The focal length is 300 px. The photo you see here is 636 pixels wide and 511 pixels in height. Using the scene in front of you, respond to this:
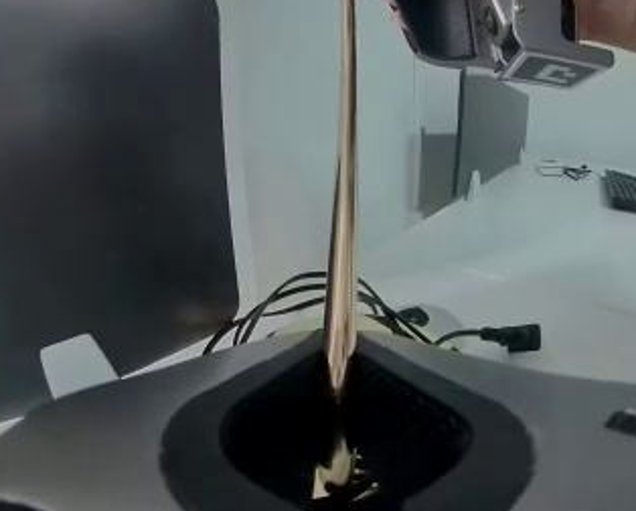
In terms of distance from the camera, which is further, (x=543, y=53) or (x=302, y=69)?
(x=302, y=69)

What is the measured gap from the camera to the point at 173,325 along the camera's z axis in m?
0.187

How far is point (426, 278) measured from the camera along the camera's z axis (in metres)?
0.310

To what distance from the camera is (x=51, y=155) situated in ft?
0.369

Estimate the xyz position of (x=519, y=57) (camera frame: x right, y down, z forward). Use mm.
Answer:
(112, -104, 125)

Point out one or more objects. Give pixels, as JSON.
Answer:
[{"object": "brass stem", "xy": [343, 173]}]

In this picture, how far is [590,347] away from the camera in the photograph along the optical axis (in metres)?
0.188

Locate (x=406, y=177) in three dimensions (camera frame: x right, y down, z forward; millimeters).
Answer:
(172, -148, 563)

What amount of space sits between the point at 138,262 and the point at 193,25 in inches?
5.46

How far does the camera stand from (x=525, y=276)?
0.952 ft

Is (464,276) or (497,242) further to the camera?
(497,242)

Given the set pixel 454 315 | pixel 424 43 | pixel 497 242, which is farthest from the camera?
pixel 497 242

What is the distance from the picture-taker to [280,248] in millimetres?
353

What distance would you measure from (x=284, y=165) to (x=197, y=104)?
177mm

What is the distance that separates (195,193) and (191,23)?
0.329ft

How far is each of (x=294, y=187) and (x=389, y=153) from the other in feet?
0.758

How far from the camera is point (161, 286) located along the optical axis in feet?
0.572

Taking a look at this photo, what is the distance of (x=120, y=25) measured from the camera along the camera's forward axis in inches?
4.33
